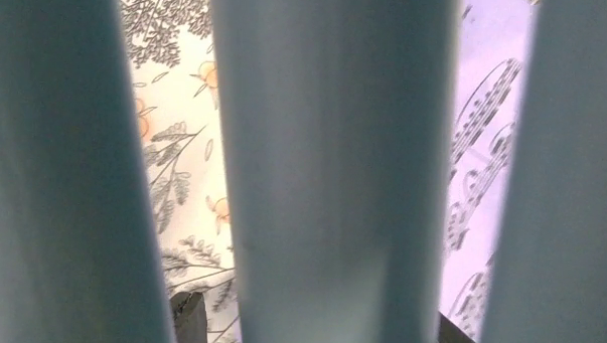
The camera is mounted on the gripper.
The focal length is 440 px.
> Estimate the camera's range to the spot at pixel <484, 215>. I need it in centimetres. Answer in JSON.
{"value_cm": 21.5}
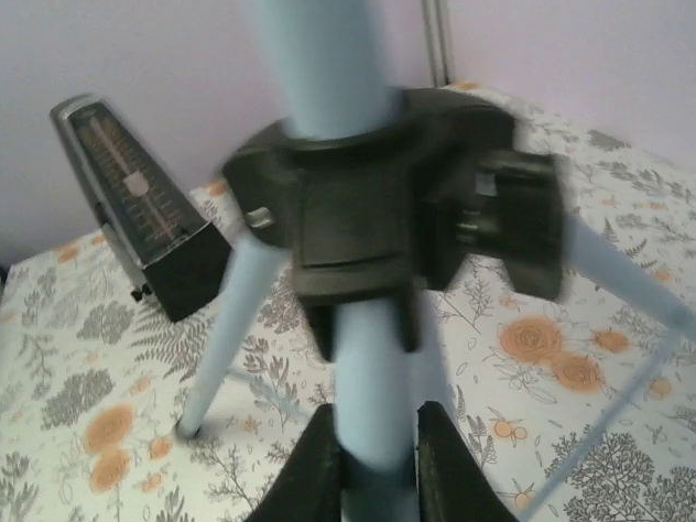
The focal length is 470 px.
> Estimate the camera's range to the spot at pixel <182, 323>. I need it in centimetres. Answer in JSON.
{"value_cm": 46.5}
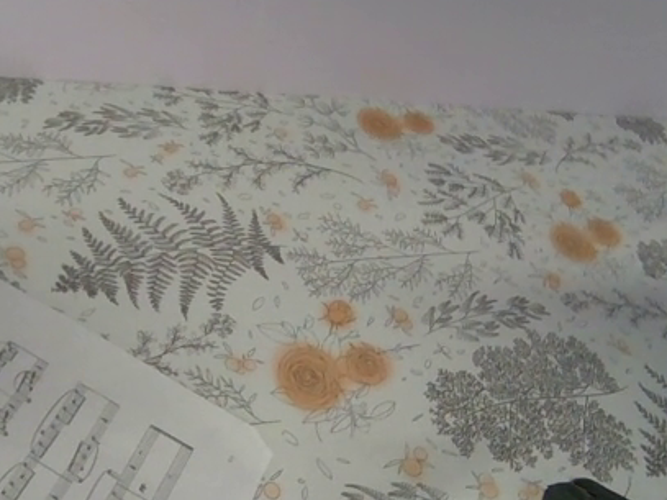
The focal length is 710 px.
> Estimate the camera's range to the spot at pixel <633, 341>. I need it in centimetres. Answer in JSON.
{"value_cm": 56.3}
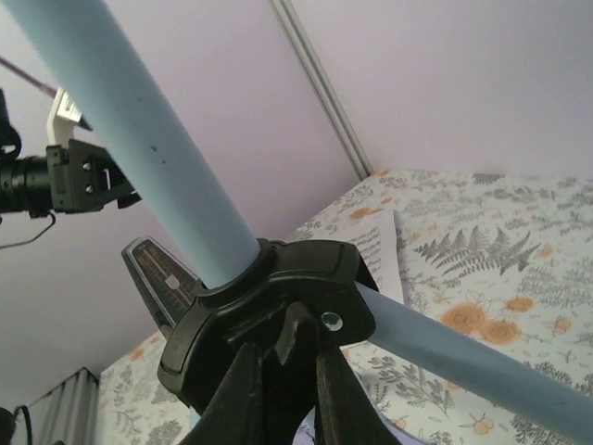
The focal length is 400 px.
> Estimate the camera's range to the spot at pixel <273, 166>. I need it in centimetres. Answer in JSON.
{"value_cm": 86.1}
